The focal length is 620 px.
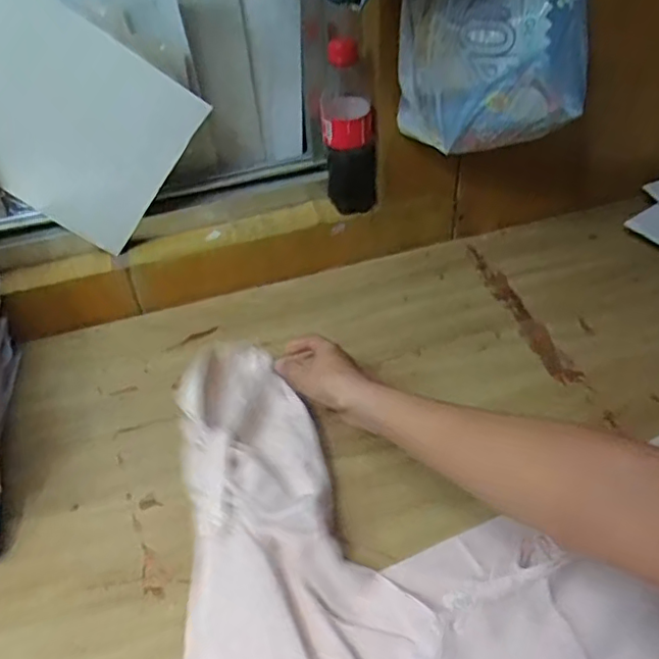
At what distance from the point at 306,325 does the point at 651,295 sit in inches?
15.43

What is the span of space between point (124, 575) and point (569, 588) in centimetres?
33.8

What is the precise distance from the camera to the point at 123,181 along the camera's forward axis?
0.684 meters

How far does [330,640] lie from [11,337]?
478 millimetres

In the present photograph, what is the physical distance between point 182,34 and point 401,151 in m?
0.266

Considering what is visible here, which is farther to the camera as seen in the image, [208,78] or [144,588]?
[208,78]

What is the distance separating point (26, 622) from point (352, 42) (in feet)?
1.991

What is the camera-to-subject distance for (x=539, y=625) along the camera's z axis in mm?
424

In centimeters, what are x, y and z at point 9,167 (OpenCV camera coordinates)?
(-34.2, -17.3, 66.7)

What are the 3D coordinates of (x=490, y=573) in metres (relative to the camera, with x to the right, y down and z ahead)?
(0.120, 0.183, 0.467)

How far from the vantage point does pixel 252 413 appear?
560mm

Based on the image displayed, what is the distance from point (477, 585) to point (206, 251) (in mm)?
450

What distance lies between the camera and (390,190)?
0.762 m

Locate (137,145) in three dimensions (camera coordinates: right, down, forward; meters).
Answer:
(-0.202, -0.193, 0.655)

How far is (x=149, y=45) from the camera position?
2.014 ft

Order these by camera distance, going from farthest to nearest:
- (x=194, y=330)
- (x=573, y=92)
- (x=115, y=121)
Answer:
(x=194, y=330) → (x=115, y=121) → (x=573, y=92)

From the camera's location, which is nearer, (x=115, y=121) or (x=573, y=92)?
(x=573, y=92)

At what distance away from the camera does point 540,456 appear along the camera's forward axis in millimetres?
406

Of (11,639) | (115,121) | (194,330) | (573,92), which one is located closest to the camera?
(11,639)

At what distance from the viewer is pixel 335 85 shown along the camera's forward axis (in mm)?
671

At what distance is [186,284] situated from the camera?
2.426 feet

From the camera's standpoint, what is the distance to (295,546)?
46.5cm

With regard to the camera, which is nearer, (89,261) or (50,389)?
(50,389)
